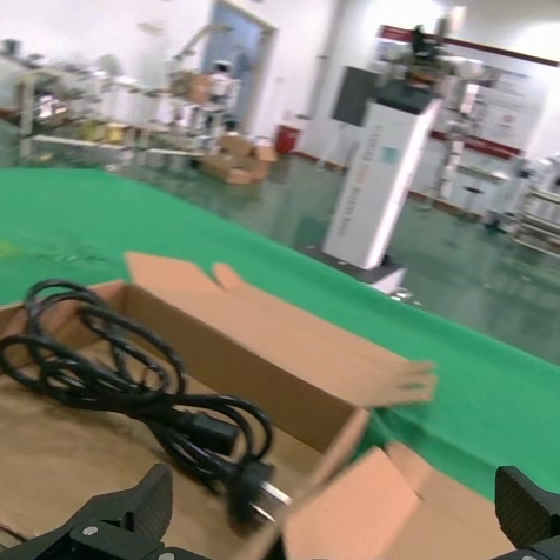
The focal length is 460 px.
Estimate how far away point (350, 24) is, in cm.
591.2
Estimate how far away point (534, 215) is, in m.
5.51
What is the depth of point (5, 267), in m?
0.48
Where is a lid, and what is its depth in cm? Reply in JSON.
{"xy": [358, 371], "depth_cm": 45.7}
